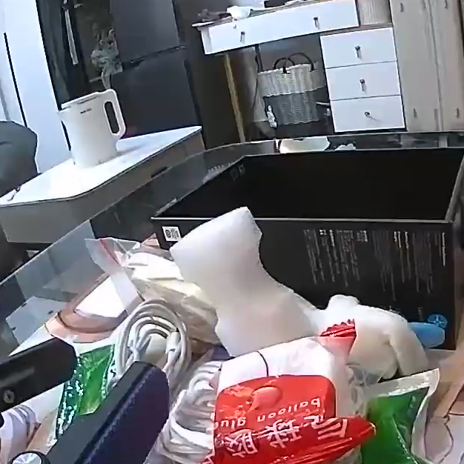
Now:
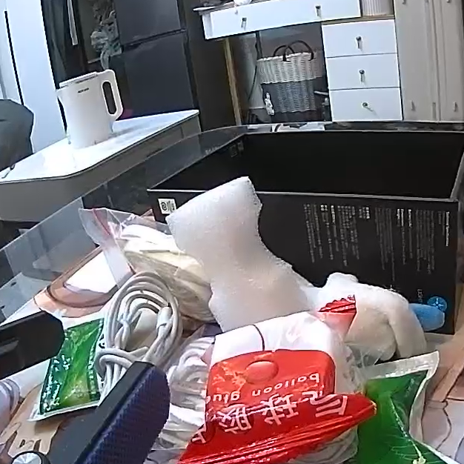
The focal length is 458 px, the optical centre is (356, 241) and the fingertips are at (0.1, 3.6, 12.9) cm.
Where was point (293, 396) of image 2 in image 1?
[296, 421]
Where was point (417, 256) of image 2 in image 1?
[416, 276]
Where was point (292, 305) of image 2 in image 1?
[295, 329]
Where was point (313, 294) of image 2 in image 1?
[316, 317]
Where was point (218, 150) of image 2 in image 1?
[220, 173]
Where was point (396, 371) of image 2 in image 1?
[398, 389]
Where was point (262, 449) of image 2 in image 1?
out of view
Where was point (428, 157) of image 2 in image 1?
[424, 176]
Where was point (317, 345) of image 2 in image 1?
[319, 370]
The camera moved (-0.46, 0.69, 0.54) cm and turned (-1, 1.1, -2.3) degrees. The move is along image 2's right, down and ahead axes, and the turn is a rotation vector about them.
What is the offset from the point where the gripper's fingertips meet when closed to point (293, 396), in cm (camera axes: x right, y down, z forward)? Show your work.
Match in image 1: (296, 421)
Lens distortion: too large to triangulate
Depth ≈ 12.1 cm
Right of the camera ≈ -1.8 cm
Down from the camera ≈ 4.3 cm
From the fingertips = (right, down, depth) − fingertips = (-1.8, 4.3, 12.1) − (0.1, 3.6, 12.9) = (-1.9, 0.7, -0.8) cm
Would the fingertips close on that exact spot? yes
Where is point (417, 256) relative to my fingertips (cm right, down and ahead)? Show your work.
Match in image 1: (416, 276)
Lens distortion: too large to triangulate
Depth ≈ 21.0 cm
Right of the camera = (x − centre x) × depth / focal length = (417 − 356) × 21.0 / 458 = 2.8 cm
Down from the camera = (y − centre y) × depth / focal length = (256 − 241) × 21.0 / 458 = 0.7 cm
From the fingertips = (right, down, depth) − fingertips = (2.8, 0.7, 21.0) − (0.1, 3.6, 12.9) = (2.7, -2.9, 8.1) cm
Would the fingertips close on that exact spot? no
